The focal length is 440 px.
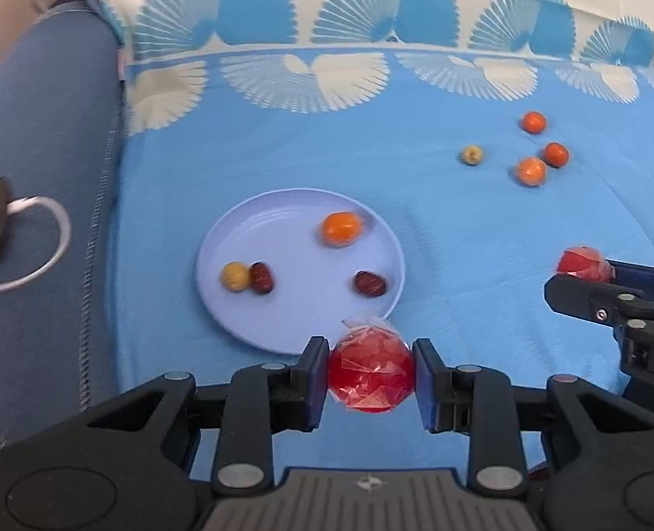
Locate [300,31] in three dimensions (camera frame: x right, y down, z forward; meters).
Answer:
(-0.050, -0.381, 0.649)

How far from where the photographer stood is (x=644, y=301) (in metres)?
0.142

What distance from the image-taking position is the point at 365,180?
530 mm

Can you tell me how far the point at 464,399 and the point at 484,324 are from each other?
331mm

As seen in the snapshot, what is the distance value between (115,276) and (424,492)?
42.5 centimetres

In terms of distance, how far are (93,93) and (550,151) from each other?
0.622 metres

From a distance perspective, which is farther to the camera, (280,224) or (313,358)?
(280,224)

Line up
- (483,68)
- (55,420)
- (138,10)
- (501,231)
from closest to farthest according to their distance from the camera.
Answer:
(55,420), (501,231), (138,10), (483,68)

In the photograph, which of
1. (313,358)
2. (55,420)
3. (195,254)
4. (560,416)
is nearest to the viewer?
(560,416)

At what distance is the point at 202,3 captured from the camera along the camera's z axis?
57.1 cm

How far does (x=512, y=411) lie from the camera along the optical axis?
8.0 cm

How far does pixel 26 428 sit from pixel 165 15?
59.2 cm

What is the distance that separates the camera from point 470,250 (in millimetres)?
468

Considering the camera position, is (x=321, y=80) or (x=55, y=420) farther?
(x=321, y=80)

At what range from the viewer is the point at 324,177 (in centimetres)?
53.2

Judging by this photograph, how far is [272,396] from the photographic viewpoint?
102 mm

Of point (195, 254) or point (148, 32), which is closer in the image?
point (195, 254)

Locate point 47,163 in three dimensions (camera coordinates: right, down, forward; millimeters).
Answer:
(-266, -90, 346)

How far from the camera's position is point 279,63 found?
66.0 cm

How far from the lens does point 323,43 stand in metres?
0.673

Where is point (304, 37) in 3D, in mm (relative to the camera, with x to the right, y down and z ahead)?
(-44, -373, 657)

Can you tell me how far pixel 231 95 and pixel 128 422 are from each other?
2.044 feet

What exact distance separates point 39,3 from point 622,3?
1175 millimetres
